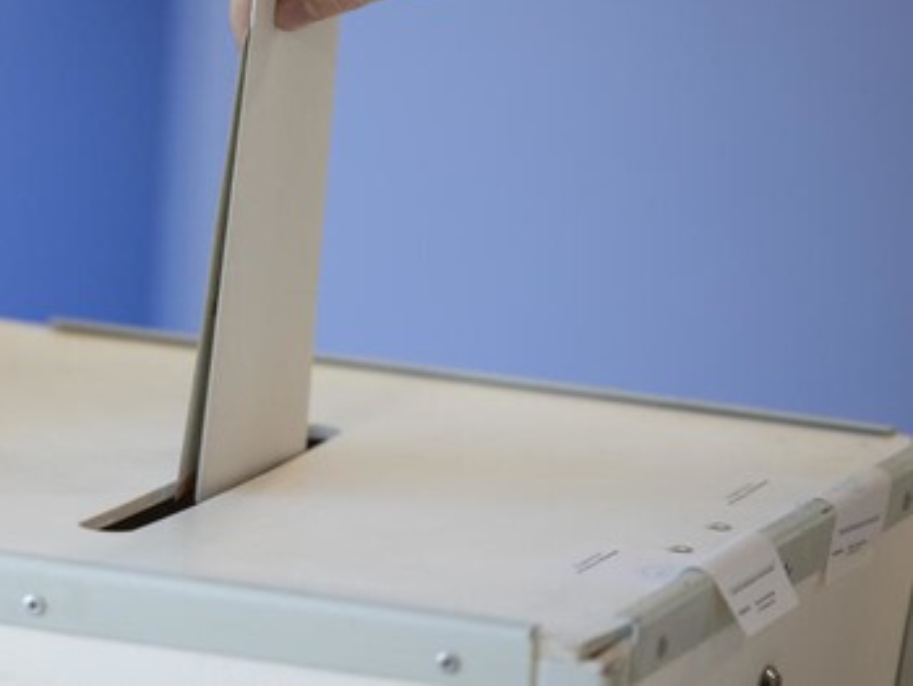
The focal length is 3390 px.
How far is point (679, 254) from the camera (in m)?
1.926
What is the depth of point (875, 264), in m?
1.837
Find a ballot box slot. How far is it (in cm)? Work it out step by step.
Location: (173, 496)
Endpoints: (92, 530), (337, 431)
Size in the image = √((337 - 92)² + (530 - 431)²) = 264 px
Real size ≈ 9.6 cm
Distance from the camera = focal length · real size / size in the image = 3390 · 9.6 / 264 = 123.3 cm
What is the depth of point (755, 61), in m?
1.878
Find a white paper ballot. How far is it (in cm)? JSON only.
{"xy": [262, 256], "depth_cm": 125.0}
